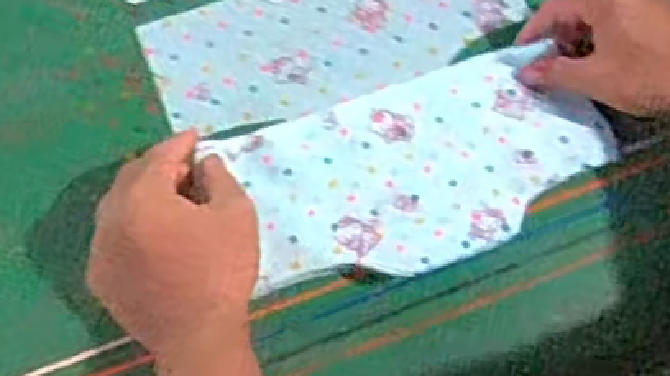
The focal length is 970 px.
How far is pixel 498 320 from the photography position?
65.3 cm

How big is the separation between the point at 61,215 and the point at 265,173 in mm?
142

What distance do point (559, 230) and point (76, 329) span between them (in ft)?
1.080

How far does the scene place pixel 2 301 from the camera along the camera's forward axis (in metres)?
0.639

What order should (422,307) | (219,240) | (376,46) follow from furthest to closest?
(376,46) → (422,307) → (219,240)

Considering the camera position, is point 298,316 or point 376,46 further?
point 376,46

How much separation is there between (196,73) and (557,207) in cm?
27.7

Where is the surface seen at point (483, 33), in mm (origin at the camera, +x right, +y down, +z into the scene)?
(113, -118, 741)

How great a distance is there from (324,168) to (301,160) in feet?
0.057

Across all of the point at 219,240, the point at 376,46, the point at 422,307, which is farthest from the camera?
the point at 376,46

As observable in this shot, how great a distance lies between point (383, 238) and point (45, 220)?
0.758 ft

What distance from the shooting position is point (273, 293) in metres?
0.635

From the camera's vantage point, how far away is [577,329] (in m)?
0.659

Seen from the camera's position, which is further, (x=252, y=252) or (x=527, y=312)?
(x=527, y=312)

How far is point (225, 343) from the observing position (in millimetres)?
545

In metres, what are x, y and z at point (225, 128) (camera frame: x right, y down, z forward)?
(-0.079, -0.042, 0.698)

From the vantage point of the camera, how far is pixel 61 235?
2.161 ft

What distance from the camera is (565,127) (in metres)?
0.696

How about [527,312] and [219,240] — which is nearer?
[219,240]

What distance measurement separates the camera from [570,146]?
687 mm

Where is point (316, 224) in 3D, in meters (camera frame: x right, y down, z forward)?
(-0.013, 0.024, 0.653)

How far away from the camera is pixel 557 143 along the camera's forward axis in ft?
2.262

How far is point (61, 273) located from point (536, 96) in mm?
355
